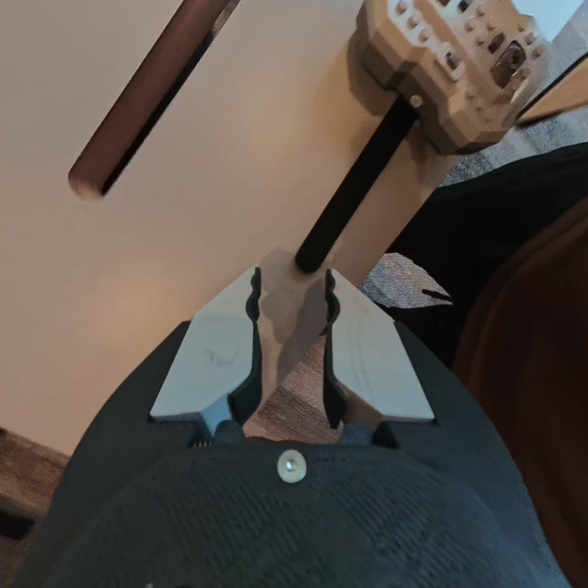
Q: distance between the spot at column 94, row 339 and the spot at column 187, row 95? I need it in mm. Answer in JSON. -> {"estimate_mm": 156}
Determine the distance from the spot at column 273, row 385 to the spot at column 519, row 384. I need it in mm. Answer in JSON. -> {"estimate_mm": 173}
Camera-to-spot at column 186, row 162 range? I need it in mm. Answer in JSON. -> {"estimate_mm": 145}
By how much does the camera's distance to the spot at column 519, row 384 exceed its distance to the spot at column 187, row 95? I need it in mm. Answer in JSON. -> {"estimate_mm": 36}
